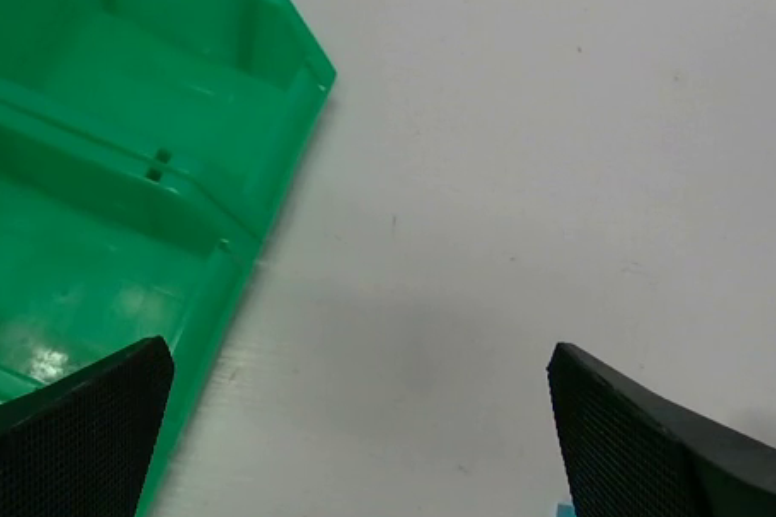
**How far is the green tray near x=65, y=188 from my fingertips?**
It's 26.9 centimetres.

